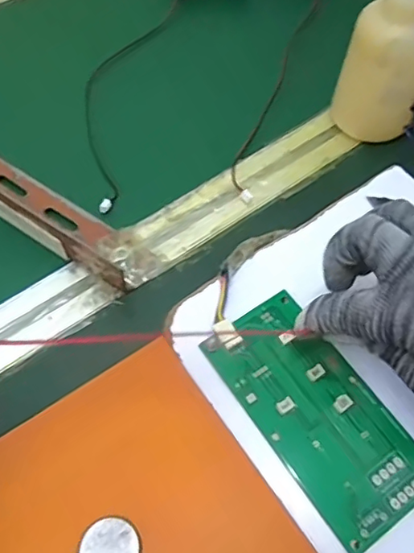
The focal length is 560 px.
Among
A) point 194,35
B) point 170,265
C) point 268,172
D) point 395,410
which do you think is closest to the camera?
point 395,410

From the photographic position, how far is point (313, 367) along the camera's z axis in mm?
324

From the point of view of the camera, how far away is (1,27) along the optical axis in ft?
1.770

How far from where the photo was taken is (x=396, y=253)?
0.897 ft

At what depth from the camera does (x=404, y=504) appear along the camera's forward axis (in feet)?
0.958

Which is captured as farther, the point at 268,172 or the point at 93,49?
the point at 93,49

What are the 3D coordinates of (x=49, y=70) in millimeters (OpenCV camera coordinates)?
(-162, -211, 571)

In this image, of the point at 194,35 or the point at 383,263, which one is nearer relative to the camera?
the point at 383,263

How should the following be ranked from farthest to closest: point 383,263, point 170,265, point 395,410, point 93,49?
point 93,49
point 170,265
point 395,410
point 383,263

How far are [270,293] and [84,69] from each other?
37.0 cm

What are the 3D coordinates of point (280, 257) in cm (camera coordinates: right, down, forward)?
(4.8, -1.2, 36.8)

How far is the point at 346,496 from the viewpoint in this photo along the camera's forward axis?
0.292 meters

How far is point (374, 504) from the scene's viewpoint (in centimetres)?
29.1

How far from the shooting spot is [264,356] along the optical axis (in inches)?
13.02

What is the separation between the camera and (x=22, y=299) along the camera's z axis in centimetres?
37.2

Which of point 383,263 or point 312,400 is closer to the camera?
point 383,263

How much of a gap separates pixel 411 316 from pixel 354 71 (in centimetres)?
22.0

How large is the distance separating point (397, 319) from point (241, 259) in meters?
0.123

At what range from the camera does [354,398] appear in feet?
1.039

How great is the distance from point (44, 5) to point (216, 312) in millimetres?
404

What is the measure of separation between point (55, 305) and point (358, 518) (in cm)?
21.9

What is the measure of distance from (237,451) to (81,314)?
133 millimetres

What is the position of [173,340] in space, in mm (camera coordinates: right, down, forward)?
(-20, 38, 338)
